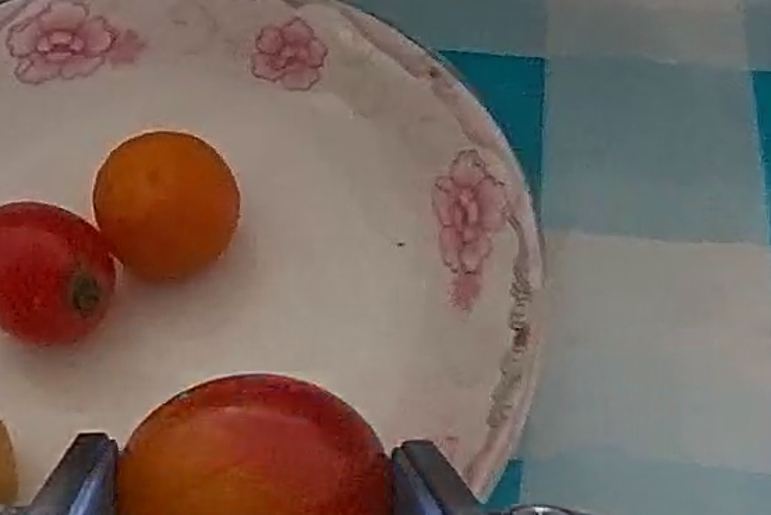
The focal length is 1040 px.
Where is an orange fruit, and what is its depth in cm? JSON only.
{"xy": [162, 194], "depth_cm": 22.0}
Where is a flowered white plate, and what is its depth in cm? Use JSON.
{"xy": [379, 270], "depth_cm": 22.4}
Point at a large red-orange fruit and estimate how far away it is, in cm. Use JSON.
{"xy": [255, 484], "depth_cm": 12.5}
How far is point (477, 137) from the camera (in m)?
0.214
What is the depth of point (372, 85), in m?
0.236
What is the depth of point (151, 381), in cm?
22.1
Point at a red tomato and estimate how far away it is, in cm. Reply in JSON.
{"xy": [38, 264], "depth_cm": 21.3}
